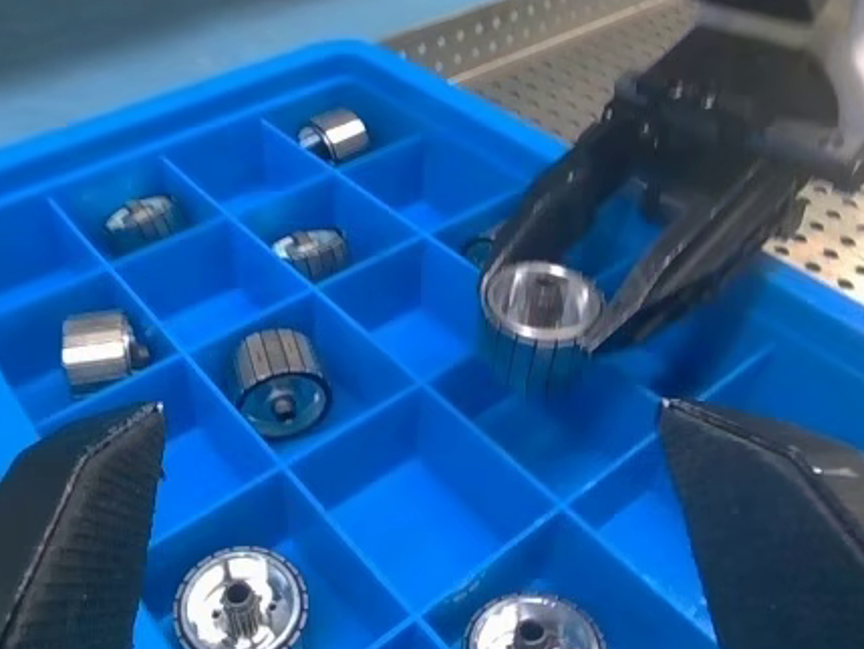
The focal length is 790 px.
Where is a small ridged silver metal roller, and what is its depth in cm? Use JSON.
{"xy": [240, 599], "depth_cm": 20.4}
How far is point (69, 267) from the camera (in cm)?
31.8
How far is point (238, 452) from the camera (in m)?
0.243
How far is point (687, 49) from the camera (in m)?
0.236
